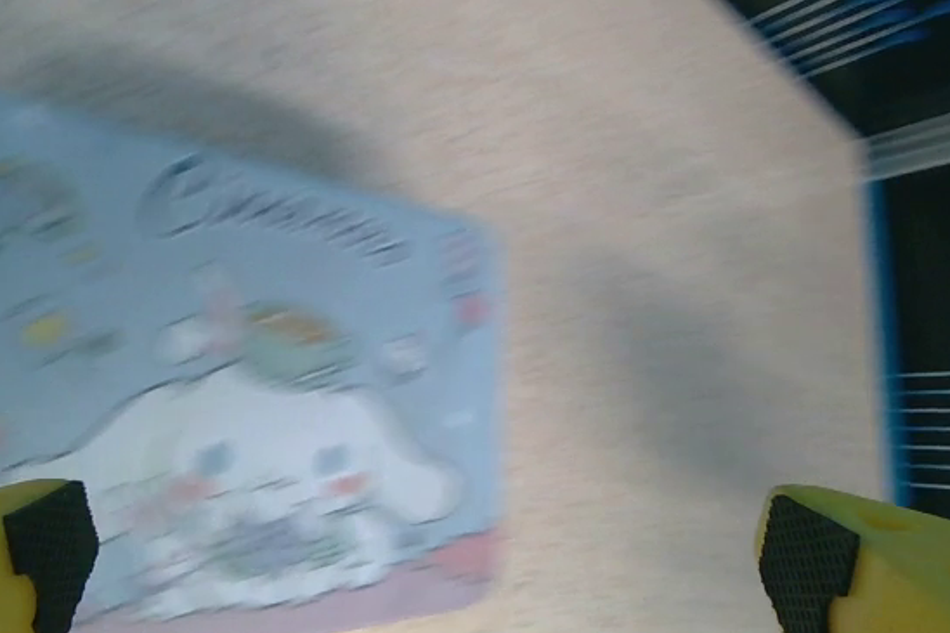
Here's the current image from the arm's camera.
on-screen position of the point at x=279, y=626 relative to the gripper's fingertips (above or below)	Below.
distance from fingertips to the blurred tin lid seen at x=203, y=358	98 mm.
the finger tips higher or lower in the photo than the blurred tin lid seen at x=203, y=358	Lower.
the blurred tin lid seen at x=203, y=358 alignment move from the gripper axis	Left by 56 mm, down by 26 mm.
